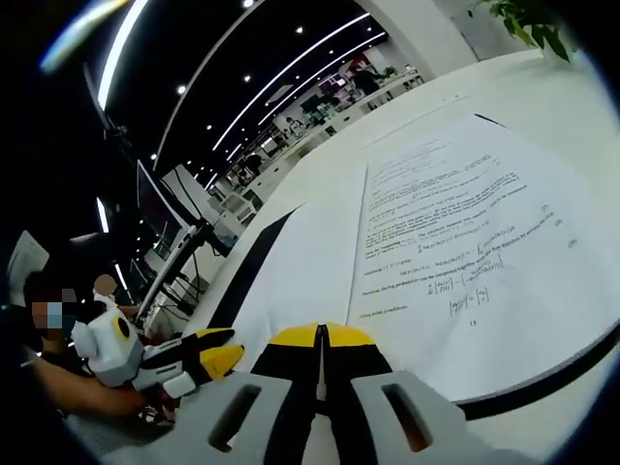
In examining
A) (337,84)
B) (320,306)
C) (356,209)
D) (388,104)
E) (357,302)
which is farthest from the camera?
(337,84)

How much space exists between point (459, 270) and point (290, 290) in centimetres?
15.2

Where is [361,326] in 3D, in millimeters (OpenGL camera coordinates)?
(25, -52, -109)

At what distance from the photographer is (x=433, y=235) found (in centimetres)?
11.8

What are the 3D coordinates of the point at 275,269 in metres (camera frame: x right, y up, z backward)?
(-0.055, -0.042, -0.259)

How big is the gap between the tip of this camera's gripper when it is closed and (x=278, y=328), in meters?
0.054

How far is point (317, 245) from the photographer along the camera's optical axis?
22.1 centimetres

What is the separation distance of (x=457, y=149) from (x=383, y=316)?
0.180 meters

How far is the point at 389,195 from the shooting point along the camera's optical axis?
0.189 meters

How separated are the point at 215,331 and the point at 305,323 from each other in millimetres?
137

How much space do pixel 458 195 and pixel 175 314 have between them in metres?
1.940

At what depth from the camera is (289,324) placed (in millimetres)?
156

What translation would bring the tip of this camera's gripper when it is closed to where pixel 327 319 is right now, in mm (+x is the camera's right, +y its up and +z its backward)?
(3, 6, -6)

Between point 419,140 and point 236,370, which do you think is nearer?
point 236,370

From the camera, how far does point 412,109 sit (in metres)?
0.414

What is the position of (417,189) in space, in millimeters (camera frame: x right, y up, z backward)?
(89, 43, -164)

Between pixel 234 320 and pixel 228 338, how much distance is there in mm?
31

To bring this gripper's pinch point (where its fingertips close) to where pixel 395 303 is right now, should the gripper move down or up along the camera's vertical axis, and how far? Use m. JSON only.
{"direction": "up", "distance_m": 0.025}

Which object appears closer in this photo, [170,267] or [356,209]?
[356,209]

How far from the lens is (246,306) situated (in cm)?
24.3

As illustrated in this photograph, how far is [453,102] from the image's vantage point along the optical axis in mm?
278

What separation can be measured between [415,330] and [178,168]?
5.611m

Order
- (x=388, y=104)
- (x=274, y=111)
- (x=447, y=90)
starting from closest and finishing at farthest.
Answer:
1. (x=447, y=90)
2. (x=388, y=104)
3. (x=274, y=111)

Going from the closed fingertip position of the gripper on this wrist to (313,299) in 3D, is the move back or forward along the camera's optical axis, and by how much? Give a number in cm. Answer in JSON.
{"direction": "forward", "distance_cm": 3.3}

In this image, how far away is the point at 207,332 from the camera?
0.650 feet

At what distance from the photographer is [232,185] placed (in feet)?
17.929

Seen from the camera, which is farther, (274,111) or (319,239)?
(274,111)
